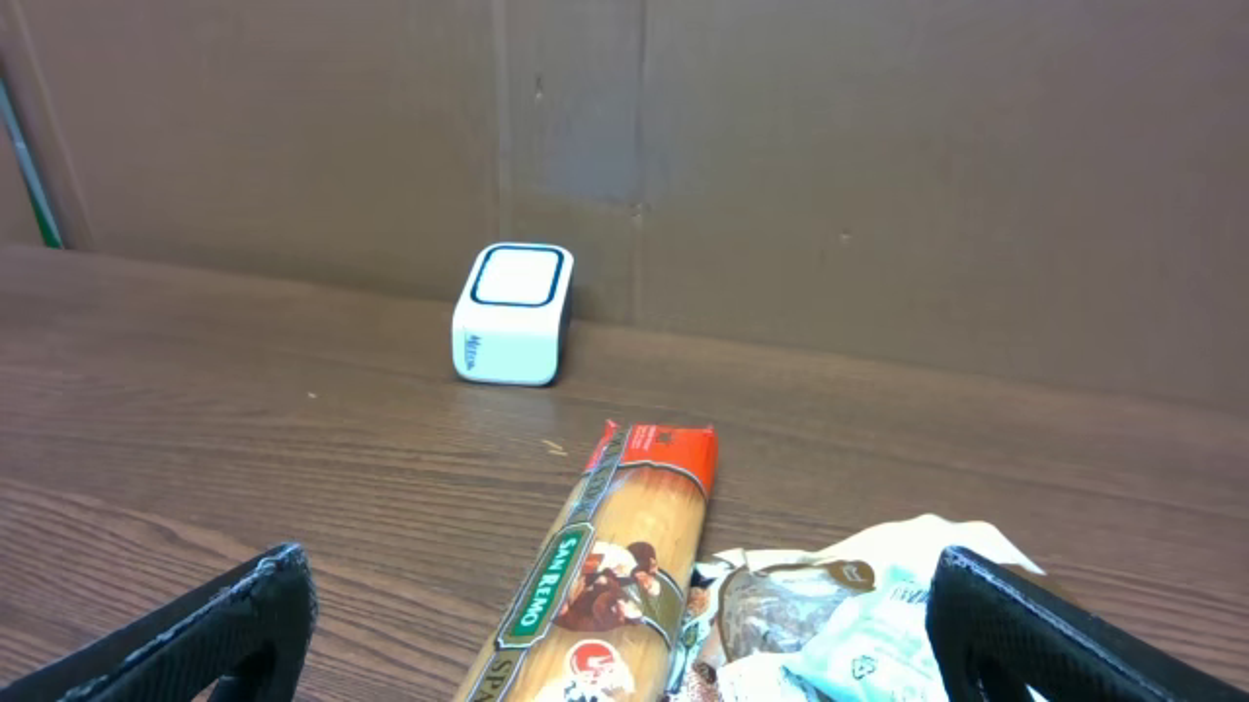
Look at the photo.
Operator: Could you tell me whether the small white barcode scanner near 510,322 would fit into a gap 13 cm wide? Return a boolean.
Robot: True
